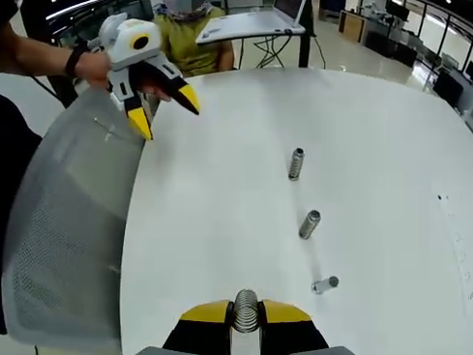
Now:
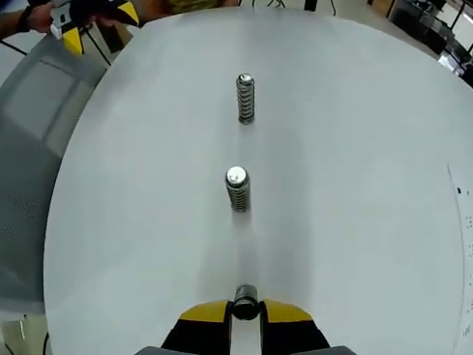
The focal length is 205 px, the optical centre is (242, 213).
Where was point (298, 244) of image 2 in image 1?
[342, 253]
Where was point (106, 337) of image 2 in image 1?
hidden
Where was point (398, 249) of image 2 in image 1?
[401, 246]
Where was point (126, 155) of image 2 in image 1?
[206, 206]
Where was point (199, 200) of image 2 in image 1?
[276, 235]
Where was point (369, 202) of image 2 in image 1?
[378, 220]
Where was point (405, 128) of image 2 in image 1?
[394, 162]
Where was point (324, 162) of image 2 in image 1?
[346, 200]
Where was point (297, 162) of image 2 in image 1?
[331, 202]
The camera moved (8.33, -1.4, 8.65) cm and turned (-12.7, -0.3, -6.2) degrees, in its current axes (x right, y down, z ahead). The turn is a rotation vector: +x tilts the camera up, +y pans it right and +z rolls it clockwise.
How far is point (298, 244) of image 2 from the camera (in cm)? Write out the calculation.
Same point in image 1: (342, 253)
Lens distortion: too large to triangulate
Estimated depth: about 16.6 cm
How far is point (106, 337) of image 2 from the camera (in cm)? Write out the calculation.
Same point in image 1: hidden, so can't triangulate
Estimated depth: about 14.6 cm
